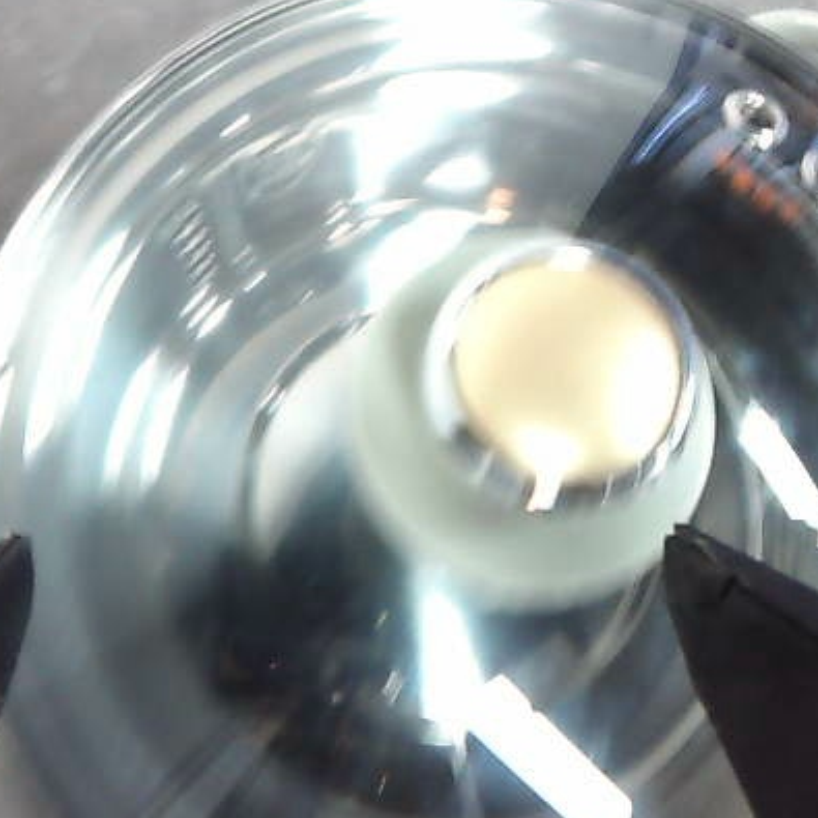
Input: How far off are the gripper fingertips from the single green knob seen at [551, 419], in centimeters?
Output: 4.6
